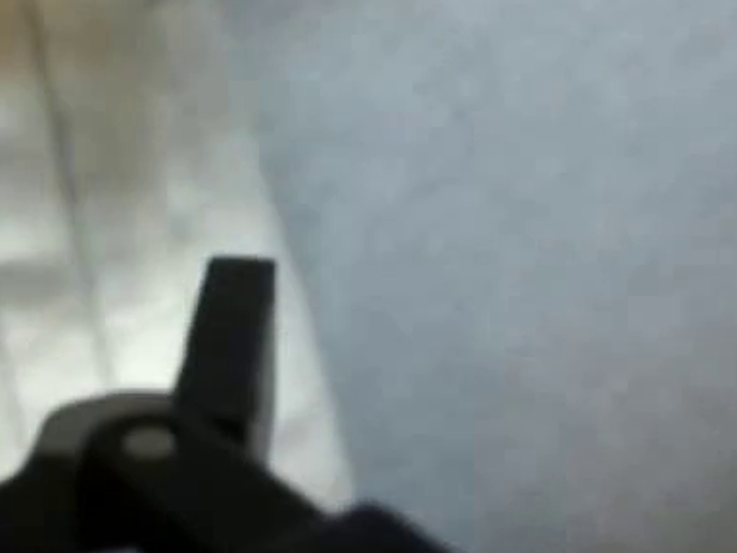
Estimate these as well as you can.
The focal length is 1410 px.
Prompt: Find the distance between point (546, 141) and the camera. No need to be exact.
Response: 0.28 metres or so.

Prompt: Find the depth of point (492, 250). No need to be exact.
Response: Close to 0.29 metres.

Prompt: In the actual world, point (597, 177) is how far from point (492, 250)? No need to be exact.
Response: Best guess: 0.03 metres.

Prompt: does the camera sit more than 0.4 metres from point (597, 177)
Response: no

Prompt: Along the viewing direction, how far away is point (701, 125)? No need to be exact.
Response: 0.27 metres.

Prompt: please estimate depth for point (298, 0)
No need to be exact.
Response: I'd say 0.27 metres.

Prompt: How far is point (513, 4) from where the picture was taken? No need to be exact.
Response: 0.26 metres from the camera.

